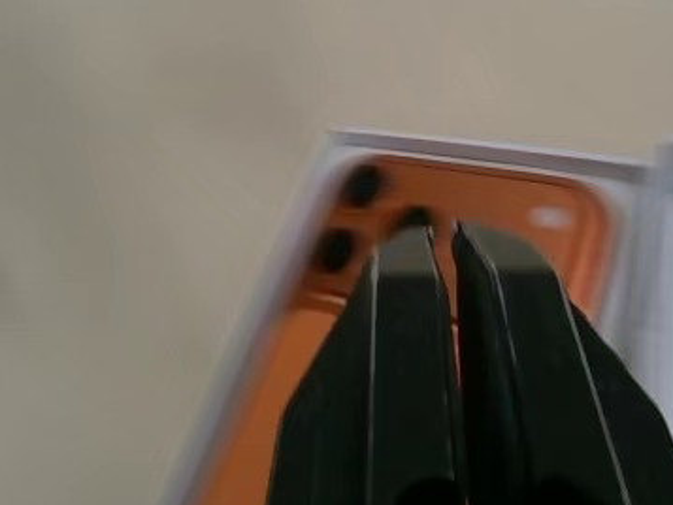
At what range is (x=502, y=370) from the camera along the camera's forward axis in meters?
0.066

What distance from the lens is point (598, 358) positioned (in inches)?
2.70

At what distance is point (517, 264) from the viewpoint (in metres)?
0.076

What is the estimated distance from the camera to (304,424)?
0.211 feet

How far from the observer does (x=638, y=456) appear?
0.199 feet

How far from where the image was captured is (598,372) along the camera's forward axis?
67 mm

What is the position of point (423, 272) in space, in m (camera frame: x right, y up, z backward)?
(0.009, -0.002, -0.077)

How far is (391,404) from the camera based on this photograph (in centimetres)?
6.2

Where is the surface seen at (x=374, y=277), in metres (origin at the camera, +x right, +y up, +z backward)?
(0.004, -0.003, -0.077)

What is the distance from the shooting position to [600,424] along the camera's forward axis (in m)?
0.062

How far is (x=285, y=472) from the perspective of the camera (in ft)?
0.202
